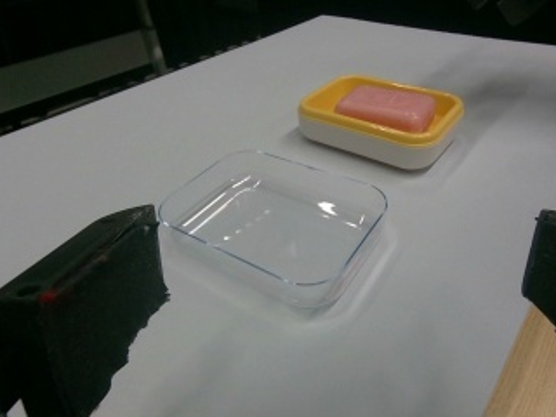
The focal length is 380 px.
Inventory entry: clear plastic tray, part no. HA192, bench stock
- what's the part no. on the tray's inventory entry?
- HA192
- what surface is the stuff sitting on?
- It's all on a smooth white or light grey tabletop.
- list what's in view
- A clear plastic tray, a yellow and white soap dish holding a pink bar, dark gripper fingers, and a piece of light wood at the edge.
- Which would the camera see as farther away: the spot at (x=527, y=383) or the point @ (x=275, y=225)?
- the point @ (x=275, y=225)
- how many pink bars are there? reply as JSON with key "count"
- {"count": 1}
